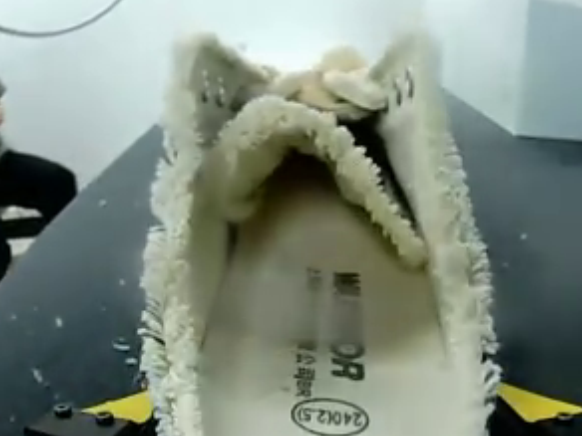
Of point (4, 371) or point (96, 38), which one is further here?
point (96, 38)

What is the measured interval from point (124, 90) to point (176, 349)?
173.0 cm

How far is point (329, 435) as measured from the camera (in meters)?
0.08

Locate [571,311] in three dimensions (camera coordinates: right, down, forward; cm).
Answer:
(11.7, 3.9, 14.5)

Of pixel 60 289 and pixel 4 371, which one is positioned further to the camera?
pixel 60 289

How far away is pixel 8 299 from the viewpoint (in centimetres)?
17.7

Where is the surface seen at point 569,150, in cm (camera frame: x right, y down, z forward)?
(25.7, -6.8, 32.9)

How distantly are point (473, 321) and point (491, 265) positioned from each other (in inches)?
4.50

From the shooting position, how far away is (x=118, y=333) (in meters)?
0.15

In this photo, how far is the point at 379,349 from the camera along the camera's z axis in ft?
0.34

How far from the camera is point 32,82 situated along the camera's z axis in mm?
1529

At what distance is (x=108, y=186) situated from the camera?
0.30m

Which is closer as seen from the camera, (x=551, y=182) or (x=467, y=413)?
(x=467, y=413)

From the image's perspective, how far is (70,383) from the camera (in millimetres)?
130

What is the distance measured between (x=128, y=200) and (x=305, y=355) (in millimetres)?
206

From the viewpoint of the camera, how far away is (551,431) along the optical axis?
63 millimetres

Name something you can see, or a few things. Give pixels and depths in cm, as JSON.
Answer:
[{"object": "insole", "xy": [295, 269], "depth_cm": 13.5}]

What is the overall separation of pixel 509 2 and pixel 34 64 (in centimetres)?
181.4
